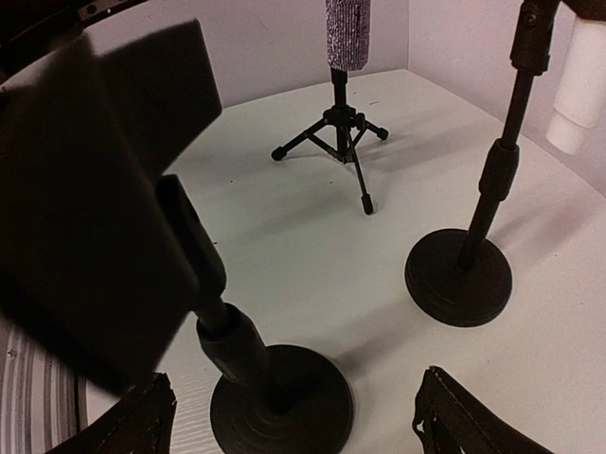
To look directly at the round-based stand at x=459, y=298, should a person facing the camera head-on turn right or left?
left
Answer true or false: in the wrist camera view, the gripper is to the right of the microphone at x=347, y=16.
false
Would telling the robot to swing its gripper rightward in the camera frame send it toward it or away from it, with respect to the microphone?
toward it
